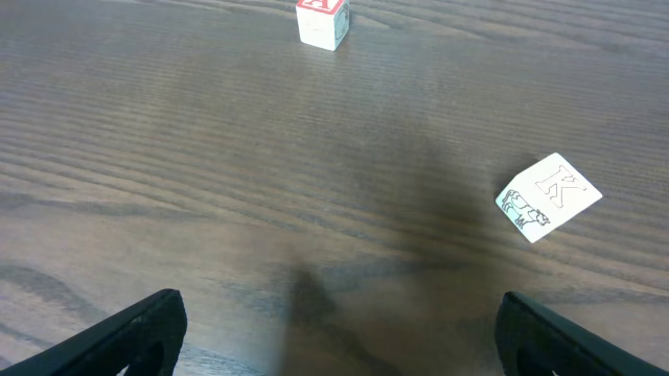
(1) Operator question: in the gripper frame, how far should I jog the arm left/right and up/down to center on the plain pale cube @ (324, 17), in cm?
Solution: left by 1 cm and up by 8 cm
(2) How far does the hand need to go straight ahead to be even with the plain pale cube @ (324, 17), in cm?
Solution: 19 cm
